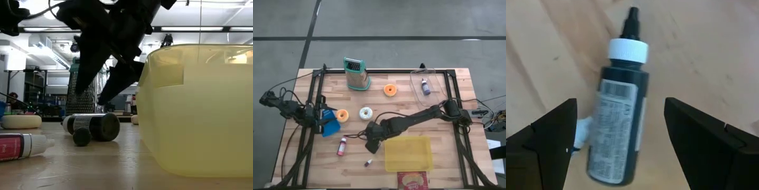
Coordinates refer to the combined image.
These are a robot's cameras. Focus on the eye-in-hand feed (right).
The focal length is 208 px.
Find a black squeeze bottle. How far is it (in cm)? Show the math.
Position in the image: (618, 122)
Opposite edges: (598, 92), (645, 99)
Span in pixels = √((645 - 598)² + (99 - 92)²) = 48 px
True span ≈ 3.2 cm
Depth = focal length · true span / span in pixels = 208 · 3.2 / 48 = 13.9 cm
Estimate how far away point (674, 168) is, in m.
0.15
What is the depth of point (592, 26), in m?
0.17
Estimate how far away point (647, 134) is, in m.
0.16
